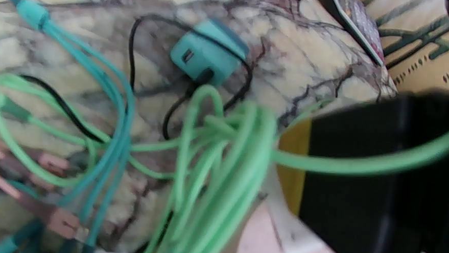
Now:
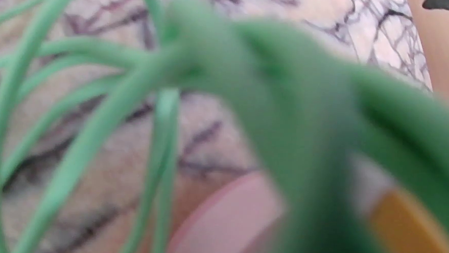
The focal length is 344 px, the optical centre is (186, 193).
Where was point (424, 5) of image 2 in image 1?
hidden
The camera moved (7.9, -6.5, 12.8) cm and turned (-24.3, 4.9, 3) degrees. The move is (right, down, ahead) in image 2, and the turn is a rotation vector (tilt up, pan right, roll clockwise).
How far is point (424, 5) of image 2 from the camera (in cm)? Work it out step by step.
Same point in image 1: hidden, so can't triangulate
Depth by eye ≈ 29.0 cm
